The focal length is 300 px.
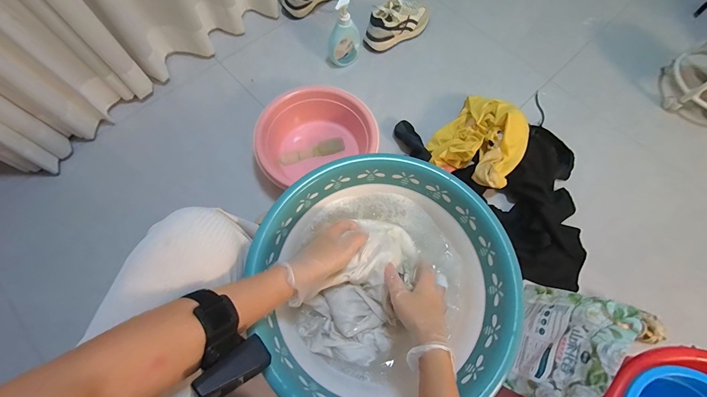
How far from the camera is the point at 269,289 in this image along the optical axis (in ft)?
1.111

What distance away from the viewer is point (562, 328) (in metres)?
0.587

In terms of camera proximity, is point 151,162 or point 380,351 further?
point 151,162

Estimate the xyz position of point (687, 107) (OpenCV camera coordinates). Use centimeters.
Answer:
(118.4, -32.2, 108.1)

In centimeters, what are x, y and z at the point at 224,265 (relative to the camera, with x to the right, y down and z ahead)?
(-15.0, 7.8, 35.4)

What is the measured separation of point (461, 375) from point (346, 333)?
0.163m

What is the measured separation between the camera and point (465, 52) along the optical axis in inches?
49.36

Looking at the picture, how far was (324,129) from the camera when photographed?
0.928 meters

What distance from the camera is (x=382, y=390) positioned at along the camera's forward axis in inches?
17.26

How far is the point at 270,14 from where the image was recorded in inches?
41.51

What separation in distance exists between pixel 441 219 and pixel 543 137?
448 mm

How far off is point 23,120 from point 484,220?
106.1 centimetres

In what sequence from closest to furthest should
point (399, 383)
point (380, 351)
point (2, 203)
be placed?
point (399, 383) < point (380, 351) < point (2, 203)

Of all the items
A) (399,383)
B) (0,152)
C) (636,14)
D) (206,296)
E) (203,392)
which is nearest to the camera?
(203,392)

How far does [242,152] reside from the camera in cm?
111.2

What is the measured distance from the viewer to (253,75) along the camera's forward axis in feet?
3.332

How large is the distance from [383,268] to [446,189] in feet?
0.515

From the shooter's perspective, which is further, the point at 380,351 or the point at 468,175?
the point at 468,175

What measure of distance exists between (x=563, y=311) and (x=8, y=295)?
57.01 inches

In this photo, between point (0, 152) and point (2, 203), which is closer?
point (0, 152)

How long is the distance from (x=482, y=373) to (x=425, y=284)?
0.127 metres

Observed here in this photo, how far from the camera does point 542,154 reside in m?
0.890

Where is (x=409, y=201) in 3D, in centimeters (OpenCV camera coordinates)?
(9.7, 0.5, 53.3)
